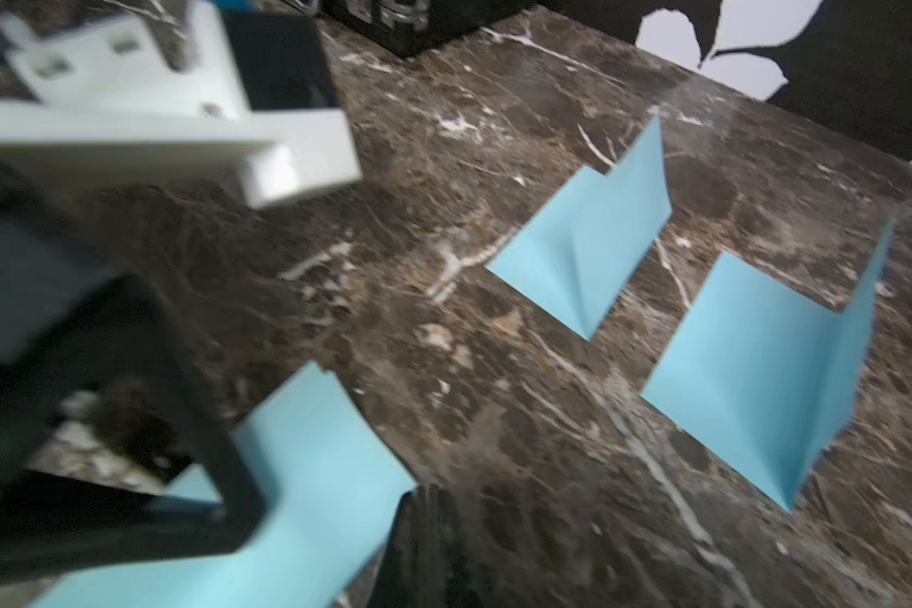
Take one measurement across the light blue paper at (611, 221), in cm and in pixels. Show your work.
True size ≈ 6.1 cm
Endpoints: (562, 186), (648, 248)
Size in pixels = √((648 - 562)² + (248 - 186)²) = 106 px
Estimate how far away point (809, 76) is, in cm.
31.6
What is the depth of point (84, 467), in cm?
12.6
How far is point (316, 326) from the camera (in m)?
0.164
